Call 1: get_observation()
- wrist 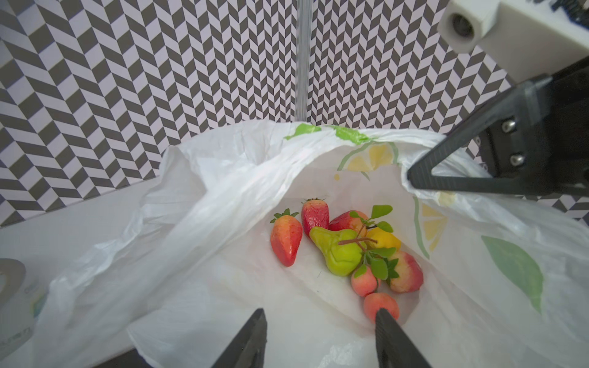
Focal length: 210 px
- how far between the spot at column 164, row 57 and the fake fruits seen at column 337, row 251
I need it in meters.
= 0.479
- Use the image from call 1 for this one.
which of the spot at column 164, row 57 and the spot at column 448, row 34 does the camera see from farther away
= spot at column 164, row 57
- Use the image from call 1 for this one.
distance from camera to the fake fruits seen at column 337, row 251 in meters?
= 0.305
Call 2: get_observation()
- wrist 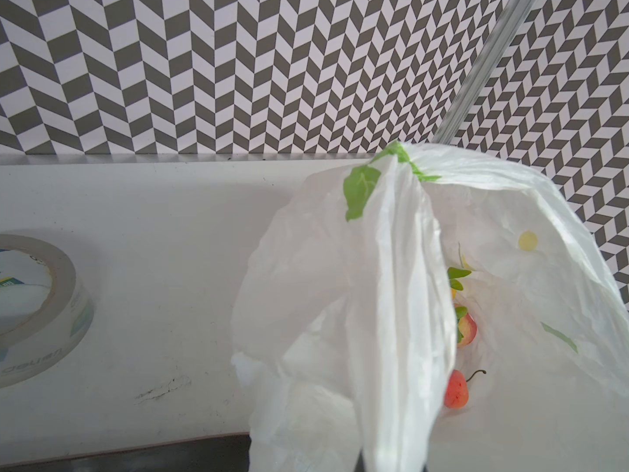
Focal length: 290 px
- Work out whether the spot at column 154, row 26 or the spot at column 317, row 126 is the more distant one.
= spot at column 317, row 126
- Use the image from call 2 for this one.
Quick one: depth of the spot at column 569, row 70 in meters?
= 0.433
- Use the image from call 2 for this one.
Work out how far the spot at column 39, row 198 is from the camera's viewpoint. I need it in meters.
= 0.389
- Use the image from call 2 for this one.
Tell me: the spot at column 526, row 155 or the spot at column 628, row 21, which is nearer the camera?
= spot at column 628, row 21
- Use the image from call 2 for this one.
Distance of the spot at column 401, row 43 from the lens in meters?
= 0.476
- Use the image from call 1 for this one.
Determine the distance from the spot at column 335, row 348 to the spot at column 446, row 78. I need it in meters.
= 0.551
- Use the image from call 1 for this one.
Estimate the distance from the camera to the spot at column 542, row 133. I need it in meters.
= 0.122
